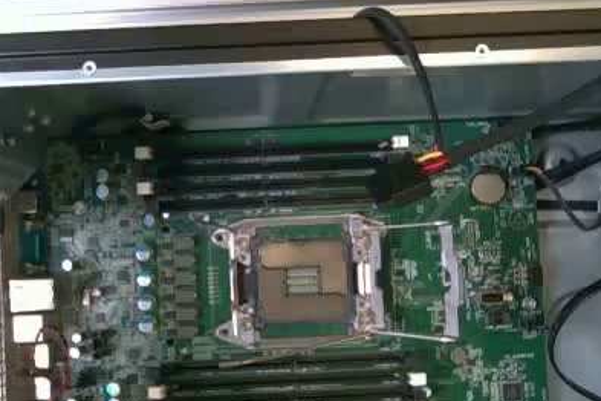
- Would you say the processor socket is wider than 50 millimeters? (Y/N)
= Y.
